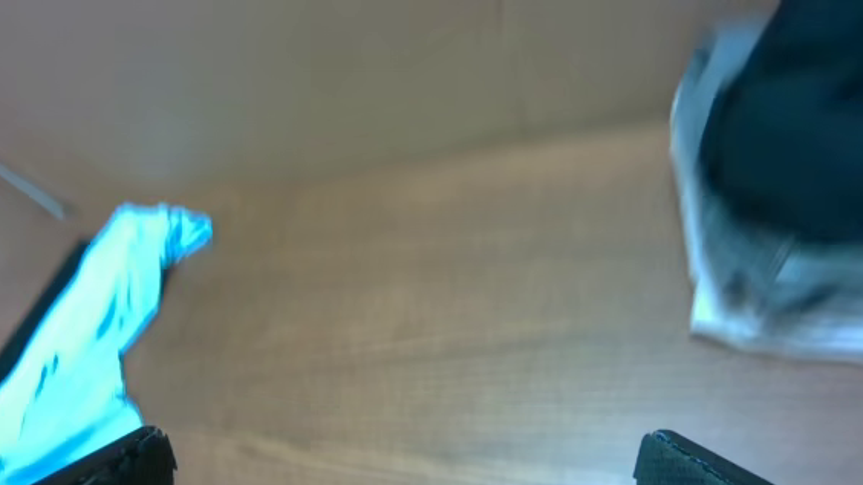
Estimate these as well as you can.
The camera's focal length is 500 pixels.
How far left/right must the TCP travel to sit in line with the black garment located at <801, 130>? Around 9 inches right.
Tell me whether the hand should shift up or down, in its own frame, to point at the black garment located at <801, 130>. Go up.
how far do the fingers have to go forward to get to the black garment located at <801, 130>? Approximately 9 inches.
